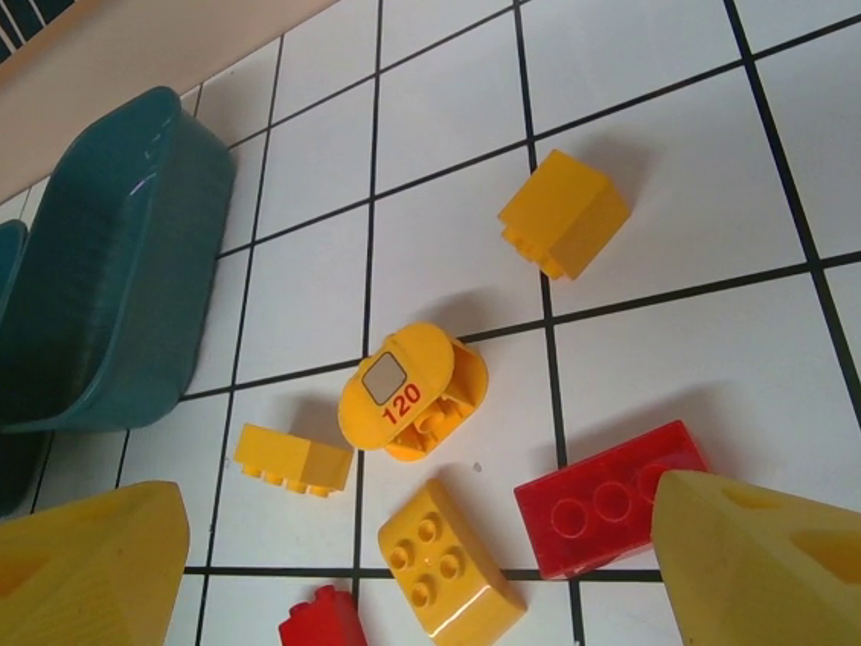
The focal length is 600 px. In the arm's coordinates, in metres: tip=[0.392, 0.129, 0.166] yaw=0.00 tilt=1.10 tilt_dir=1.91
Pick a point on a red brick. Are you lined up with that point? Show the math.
Red brick: pixel (611, 503)
Going straight down, the gripper lands at: (662, 576)
Gap right in the image: about -0.006 m
Gap up in the image: about 0.021 m
Image right, in the arm's axes = (cos(yaw), sin(yaw)) = (cos(0.00), sin(0.00)) = (1.000, 0.000)
Image up, in the arm's axes = (-sin(yaw), cos(yaw)) = (0.000, 1.000)
Move = gap right * image right + gap up * image up = -0.006 * (1.000, 0.000) + 0.021 * (0.000, 1.000) = (-0.006, 0.021) m
Goal = tip + move = (0.392, 0.129) + (-0.006, 0.021) = (0.386, 0.150) m
Distance to move = sqrt((-0.006)^2 + 0.021^2) = 0.022 m
Lined up (within 0.02 m)? 0.022 >= 0.02, so no
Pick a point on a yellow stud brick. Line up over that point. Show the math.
Yellow stud brick: pixel (442, 561)
Going straight down, the gripper lands at: (662, 576)
Gap right in the image: about -0.073 m
Gap up in the image: about 0.008 m
Image right, in the arm's axes = (cos(yaw), sin(yaw)) = (cos(0.00), sin(0.00)) = (1.000, 0.000)
Image up, in the arm's axes = (-sin(yaw), cos(yaw)) = (0.000, 1.000)
Move = gap right * image right + gap up * image up = -0.073 * (1.000, 0.000) + 0.008 * (0.000, 1.000) = (-0.073, 0.008) m
Goal = tip + move = (0.392, 0.129) + (-0.073, 0.008) = (0.319, 0.137) m
Distance to move = sqrt((-0.073)^2 + 0.008^2) = 0.073 m
Lined up to begin with (within 0.02 m)? 0.073 >= 0.02, so no
